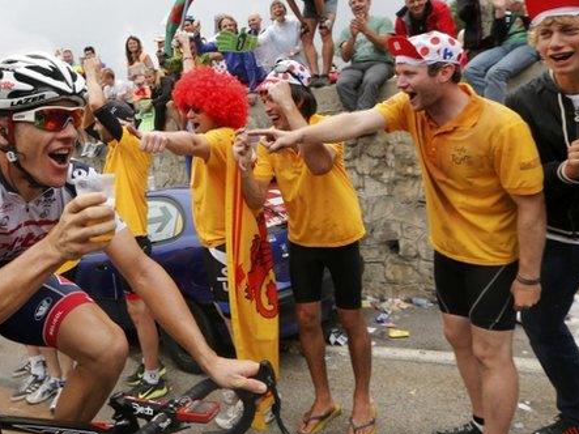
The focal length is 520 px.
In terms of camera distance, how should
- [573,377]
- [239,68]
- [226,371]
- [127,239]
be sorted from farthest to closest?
[239,68], [573,377], [127,239], [226,371]

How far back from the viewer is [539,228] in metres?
2.48

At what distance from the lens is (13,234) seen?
224 centimetres

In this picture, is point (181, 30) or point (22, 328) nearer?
point (22, 328)

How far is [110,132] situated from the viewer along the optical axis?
3.82 meters

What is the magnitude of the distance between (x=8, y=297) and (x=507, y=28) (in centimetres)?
563

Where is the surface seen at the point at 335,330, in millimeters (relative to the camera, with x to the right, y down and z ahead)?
(439, 1091, 5023)

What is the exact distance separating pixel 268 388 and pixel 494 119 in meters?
1.64

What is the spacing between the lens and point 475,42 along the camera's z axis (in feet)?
19.4

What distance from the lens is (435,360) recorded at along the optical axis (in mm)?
4386

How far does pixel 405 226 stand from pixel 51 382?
401 centimetres

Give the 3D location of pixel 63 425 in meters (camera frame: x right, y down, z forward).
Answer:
(-0.94, 0.87, 2.12)

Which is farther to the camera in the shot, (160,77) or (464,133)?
(160,77)

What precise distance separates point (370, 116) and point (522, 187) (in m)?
0.88

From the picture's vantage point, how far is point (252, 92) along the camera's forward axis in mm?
7896

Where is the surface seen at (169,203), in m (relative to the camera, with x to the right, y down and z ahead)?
(-1.13, -0.13, 4.80)

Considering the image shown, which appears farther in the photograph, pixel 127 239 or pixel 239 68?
pixel 239 68

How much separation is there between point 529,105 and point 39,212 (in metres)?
2.42

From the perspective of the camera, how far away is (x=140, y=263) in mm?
2272

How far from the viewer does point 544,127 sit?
8.47 feet

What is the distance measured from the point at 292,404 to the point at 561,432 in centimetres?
172

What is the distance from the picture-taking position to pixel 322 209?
3.21m

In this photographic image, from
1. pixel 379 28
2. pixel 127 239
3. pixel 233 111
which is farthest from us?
pixel 379 28
